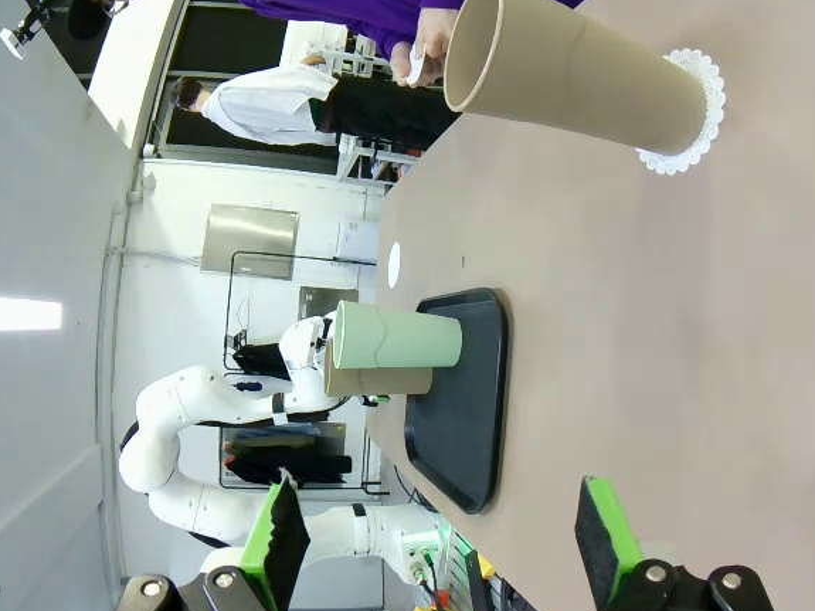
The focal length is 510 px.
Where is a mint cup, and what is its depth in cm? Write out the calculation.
Pixel: (374, 336)
Edge pixels: (397, 312), (397, 366)
Span in the image = 366 - 312 = 54 px
Real span ≈ 6.8 cm
Distance from the camera = focal length × real span / span in the image = 510 × 6.8 / 54 = 64.2 cm
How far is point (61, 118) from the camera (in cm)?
232.1
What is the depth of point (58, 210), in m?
2.55
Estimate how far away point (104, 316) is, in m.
3.45
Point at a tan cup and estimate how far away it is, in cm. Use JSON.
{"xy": [529, 60], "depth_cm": 23.0}
